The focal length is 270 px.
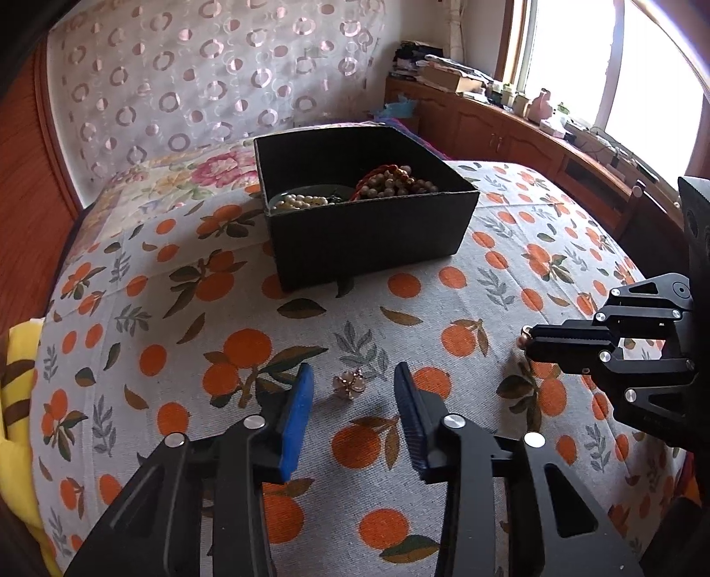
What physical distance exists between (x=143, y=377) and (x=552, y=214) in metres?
0.42

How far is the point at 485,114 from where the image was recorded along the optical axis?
1.11 m

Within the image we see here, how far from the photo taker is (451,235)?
170 millimetres

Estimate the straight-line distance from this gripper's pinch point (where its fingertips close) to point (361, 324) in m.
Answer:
0.03

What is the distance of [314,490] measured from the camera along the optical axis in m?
0.10

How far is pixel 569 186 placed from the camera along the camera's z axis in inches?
34.07

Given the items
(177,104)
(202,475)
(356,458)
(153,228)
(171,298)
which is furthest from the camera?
(177,104)

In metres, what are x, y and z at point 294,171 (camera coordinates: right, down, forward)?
(-0.051, -0.111, 0.211)

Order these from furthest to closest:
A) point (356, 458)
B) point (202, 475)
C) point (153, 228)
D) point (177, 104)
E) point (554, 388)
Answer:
1. point (177, 104)
2. point (153, 228)
3. point (554, 388)
4. point (356, 458)
5. point (202, 475)

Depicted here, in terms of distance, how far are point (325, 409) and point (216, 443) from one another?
61mm

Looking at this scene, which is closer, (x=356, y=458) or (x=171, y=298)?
(x=356, y=458)

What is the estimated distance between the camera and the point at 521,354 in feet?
0.47

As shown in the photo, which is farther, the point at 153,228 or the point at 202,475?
the point at 153,228

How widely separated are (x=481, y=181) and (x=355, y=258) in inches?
9.08

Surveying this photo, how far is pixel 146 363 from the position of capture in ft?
0.41

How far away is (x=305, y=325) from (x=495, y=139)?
1538 mm

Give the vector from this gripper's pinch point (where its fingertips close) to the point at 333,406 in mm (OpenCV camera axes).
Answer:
(-10, 15, -8)

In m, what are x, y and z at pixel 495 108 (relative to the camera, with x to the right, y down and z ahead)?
(0.785, -1.085, 1.087)

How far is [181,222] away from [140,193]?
2.844 feet

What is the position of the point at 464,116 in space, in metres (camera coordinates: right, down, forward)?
(0.644, -1.083, 1.228)

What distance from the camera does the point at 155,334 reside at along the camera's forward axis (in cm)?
13.6

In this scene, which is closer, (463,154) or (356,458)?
(356,458)

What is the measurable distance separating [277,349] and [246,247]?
0.09 metres

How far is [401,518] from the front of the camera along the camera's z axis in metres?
0.09

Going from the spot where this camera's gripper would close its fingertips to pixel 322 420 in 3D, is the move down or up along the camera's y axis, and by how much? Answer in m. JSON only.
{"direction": "down", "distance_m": 0.020}

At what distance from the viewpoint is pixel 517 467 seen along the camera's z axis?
5.9 centimetres

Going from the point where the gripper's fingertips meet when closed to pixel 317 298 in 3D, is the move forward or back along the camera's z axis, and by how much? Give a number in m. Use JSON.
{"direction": "forward", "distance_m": 0.030}
